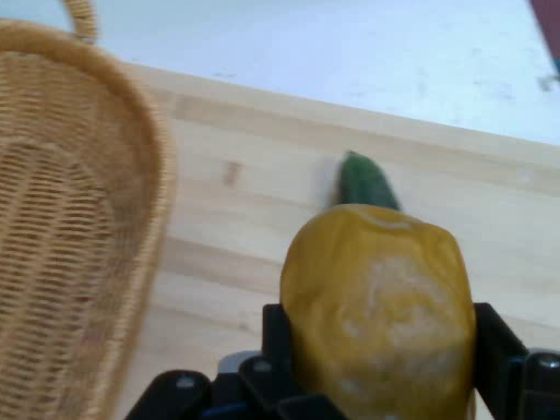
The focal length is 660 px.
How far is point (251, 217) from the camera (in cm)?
43.8
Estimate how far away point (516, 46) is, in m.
0.533
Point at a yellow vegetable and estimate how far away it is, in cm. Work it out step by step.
Position in the image: (377, 300)
Edges: (292, 322), (474, 322)
Size in the image = 474 − 292 = 182 px
Actual size ≈ 4.5 cm
Distance = focal length × actual size ÷ size in the image = 660 × 4.5 ÷ 182 = 16.3 cm
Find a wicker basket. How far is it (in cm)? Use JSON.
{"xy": [39, 155], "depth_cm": 45.9}
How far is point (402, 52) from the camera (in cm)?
52.7
